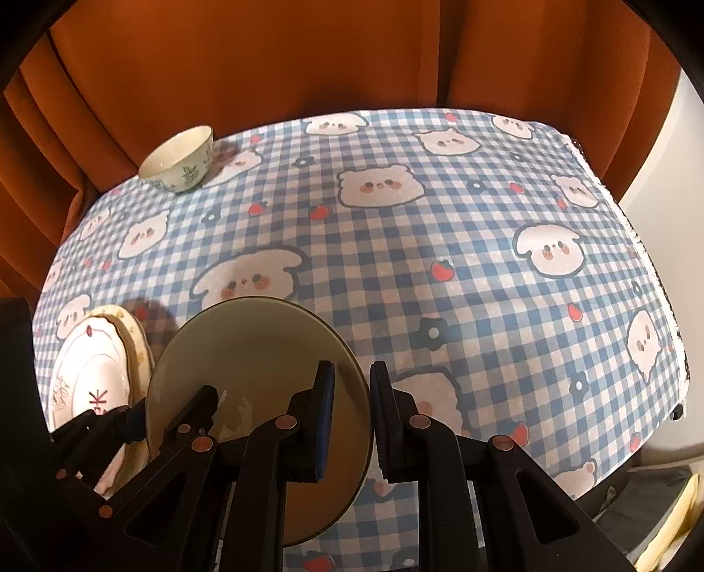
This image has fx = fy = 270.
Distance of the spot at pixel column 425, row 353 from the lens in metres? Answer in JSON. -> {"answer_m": 0.205}
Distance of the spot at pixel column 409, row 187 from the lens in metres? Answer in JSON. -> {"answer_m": 0.295}
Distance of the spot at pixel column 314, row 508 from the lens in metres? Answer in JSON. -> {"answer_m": 0.091}
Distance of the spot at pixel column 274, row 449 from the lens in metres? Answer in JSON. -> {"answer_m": 0.065}
